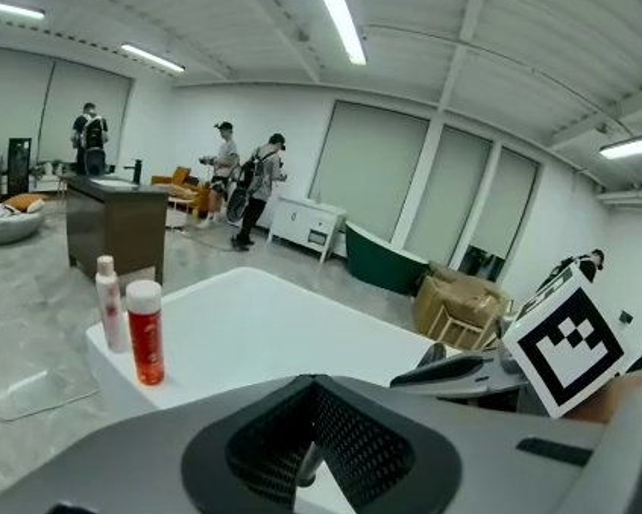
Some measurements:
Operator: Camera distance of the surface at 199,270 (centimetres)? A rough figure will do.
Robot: I'd estimate 211cm.
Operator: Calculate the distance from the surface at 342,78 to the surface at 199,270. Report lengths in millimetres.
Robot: They're about 3360mm apart.
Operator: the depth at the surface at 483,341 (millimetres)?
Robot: Approximately 1786mm.
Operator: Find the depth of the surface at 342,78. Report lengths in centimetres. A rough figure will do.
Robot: 298cm or so.
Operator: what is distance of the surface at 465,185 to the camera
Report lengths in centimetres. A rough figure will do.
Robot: That's 310cm.
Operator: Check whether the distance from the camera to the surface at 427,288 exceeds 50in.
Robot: yes
